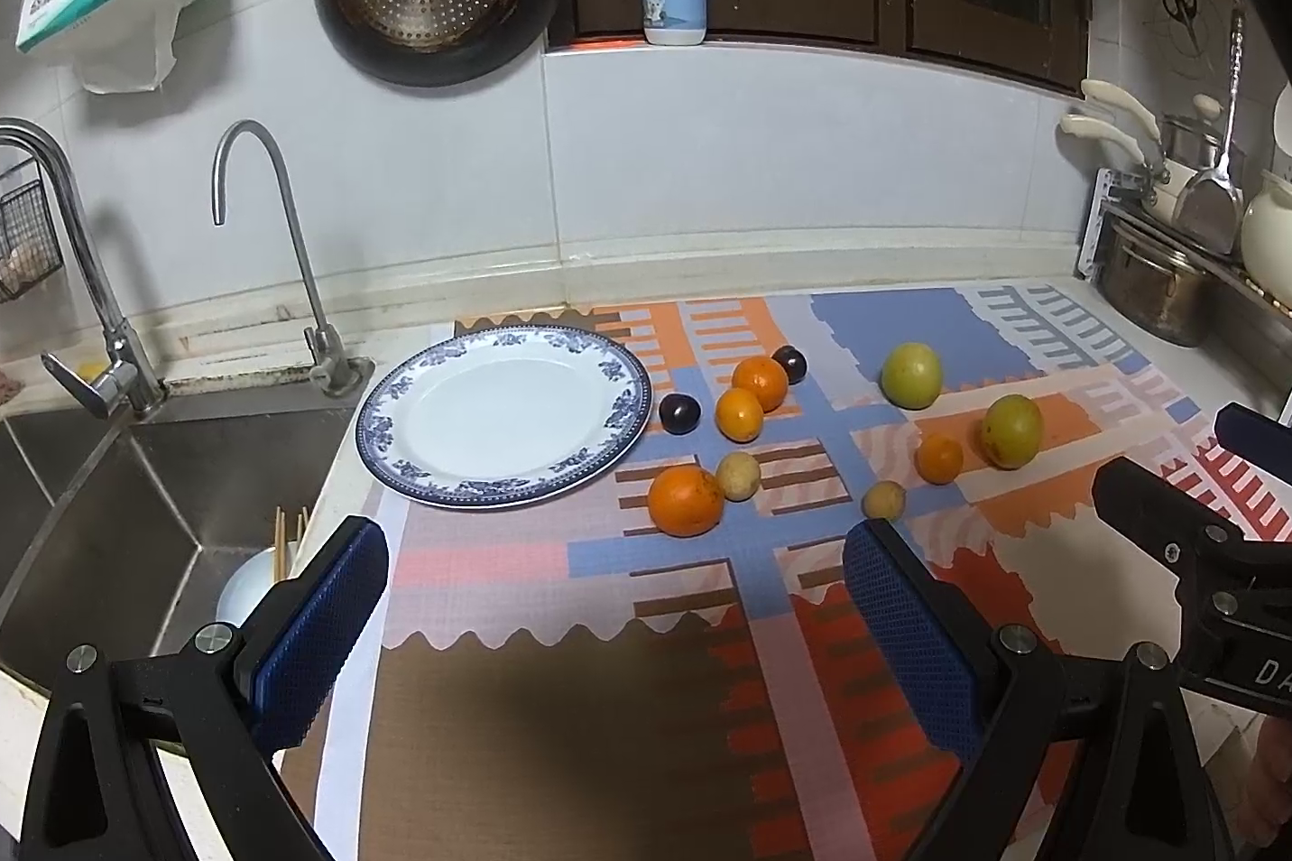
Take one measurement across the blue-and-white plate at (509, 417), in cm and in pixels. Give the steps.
Physical size ≈ 21.5 cm
Edge pixels: (356, 442), (651, 392)
Size in the image = √((651 - 356)² + (442 - 392)²) = 299 px
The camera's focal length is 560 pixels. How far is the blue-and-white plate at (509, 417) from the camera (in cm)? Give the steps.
Depth = focal length · physical size / size in the image = 560 · 21.5 / 299 = 40.3 cm
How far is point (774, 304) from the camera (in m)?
0.521
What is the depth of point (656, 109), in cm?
46.7
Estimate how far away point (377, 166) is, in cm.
46.6
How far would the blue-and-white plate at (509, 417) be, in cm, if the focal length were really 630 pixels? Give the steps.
Depth = focal length · physical size / size in the image = 630 · 21.5 / 299 = 45.3 cm
